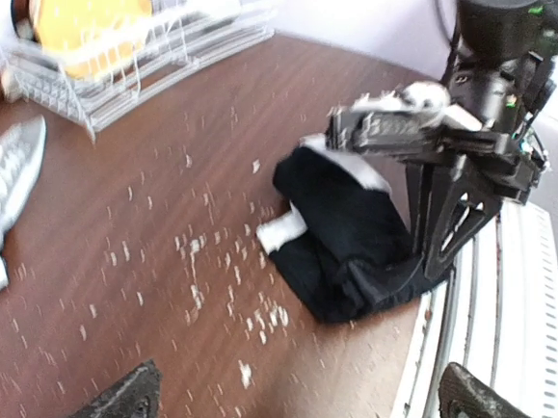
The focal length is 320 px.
[request] What is the depth value of the spot at (338,368) (metres)? Leave out the unit.
[reply] 0.200
[request] Give the depth of the spot at (136,375) relative to the camera. Report lengths in metres. Leave out the unit.
[reply] 0.081
[request] Give the depth of the spot at (288,290) relative to the camera. Report lengths in metres. Leave out the unit.
[reply] 0.237
